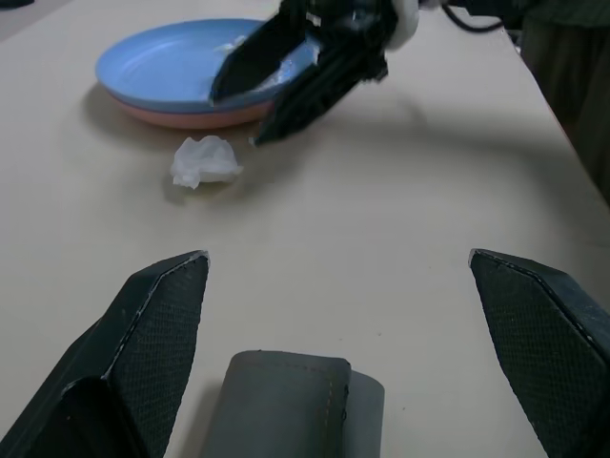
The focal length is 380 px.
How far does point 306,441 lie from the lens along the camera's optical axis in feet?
0.418

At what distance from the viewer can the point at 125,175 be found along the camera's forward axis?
0.278m

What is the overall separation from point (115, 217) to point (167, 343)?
202 mm

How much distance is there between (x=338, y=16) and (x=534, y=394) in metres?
0.229

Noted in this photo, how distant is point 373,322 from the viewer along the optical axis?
0.196m

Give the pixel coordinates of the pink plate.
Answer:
(191,116)

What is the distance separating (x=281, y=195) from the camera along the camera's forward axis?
0.262m

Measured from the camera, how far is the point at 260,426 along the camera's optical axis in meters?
0.133

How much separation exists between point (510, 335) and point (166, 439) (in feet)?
0.246

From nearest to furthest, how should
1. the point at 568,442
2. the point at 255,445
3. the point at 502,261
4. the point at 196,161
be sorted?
the point at 568,442, the point at 502,261, the point at 255,445, the point at 196,161

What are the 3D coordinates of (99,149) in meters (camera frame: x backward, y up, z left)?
(-0.300, 0.065, 0.163)

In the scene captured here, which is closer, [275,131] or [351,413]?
[351,413]

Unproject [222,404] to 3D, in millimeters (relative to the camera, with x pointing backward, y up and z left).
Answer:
(-144, -66, 31)

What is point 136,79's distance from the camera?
14.12 inches

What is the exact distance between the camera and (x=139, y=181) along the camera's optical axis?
273 mm

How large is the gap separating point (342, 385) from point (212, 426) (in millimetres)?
51

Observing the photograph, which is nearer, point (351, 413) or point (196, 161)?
point (351, 413)

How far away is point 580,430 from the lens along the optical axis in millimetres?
61
